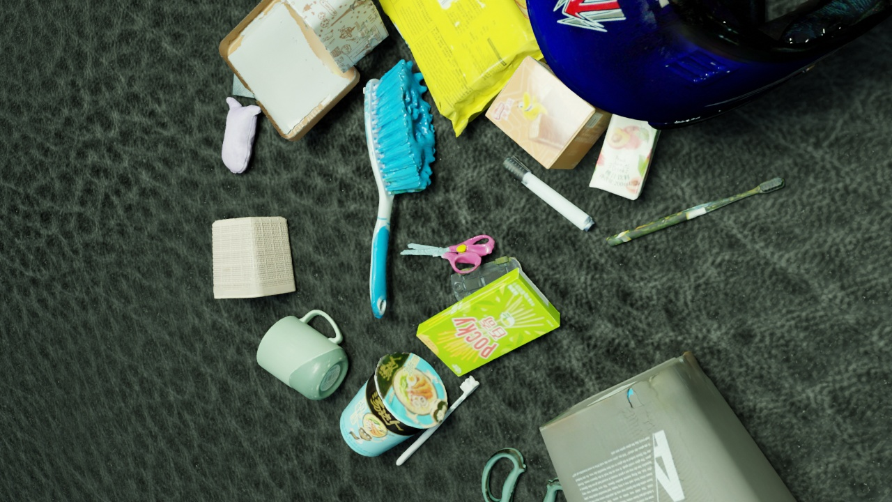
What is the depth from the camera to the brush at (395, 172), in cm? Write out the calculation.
Edges: (374, 78), (381, 317)
Actual size across the view ≈ 30.4 cm
Size in the image = √((381 - 374)² + (317 - 78)²) = 239 px
Focal length ≈ 640 px
Depth = focal length · actual size / size in the image = 640 · 30.4 / 239 = 81.4 cm
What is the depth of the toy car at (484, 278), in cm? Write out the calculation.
Edges: (451, 289), (514, 257)
Actual size across the view ≈ 8.6 cm
Size in the image = √((514 - 451)² + (289 - 257)²) = 71 px
Depth = focal length · actual size / size in the image = 640 · 8.6 / 71 = 77.5 cm
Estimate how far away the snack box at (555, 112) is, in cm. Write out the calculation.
Edges: (506, 83), (591, 148)
Actual size across the view ≈ 11.6 cm
Size in the image = √((591 - 506)² + (148 - 83)²) = 107 px
Depth = focal length · actual size / size in the image = 640 · 11.6 / 107 = 69.4 cm
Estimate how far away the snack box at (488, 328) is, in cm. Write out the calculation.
Edges: (436, 356), (544, 294)
Actual size across the view ≈ 15.0 cm
Size in the image = √((544 - 436)² + (356 - 294)²) = 125 px
Depth = focal length · actual size / size in the image = 640 · 15.0 / 125 = 76.8 cm
